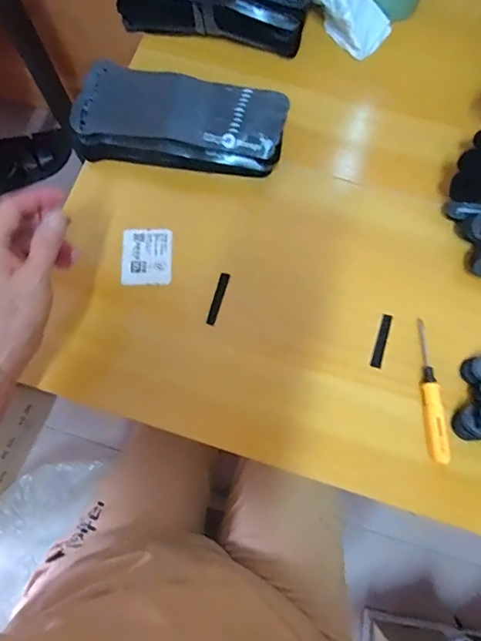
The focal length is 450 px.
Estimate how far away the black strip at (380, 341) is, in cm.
42.8
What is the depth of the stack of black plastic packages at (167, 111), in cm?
45.4
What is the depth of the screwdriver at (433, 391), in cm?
40.5
